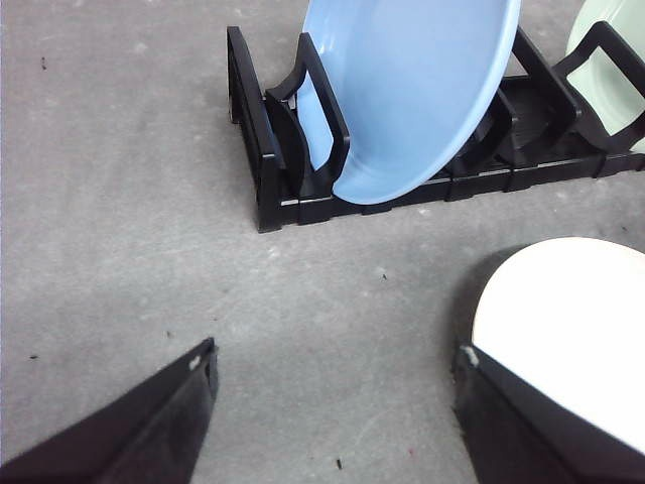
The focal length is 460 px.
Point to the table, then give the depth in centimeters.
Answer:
(120, 203), 32.3 centimeters

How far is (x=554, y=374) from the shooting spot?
0.998ft

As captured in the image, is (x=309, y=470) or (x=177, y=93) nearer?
(x=309, y=470)

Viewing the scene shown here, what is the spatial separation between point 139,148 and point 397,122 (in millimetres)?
196

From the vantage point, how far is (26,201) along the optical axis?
313mm

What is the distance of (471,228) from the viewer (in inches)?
14.26

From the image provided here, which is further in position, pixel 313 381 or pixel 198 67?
pixel 198 67

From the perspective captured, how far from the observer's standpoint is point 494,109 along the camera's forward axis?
33.0cm

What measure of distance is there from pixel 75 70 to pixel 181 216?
174 millimetres

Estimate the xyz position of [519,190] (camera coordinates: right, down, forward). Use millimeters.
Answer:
(157, -44, 391)

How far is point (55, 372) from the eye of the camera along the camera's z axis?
0.851 ft

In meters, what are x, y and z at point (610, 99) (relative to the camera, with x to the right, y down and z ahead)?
(0.251, -0.130, 0.420)

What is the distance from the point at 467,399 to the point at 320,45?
1.020 ft

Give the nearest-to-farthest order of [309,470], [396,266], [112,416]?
1. [112,416]
2. [309,470]
3. [396,266]

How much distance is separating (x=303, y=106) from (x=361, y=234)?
11.2 centimetres

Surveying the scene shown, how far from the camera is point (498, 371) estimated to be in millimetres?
106

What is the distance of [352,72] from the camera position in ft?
1.15

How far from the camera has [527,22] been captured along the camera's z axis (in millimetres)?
532
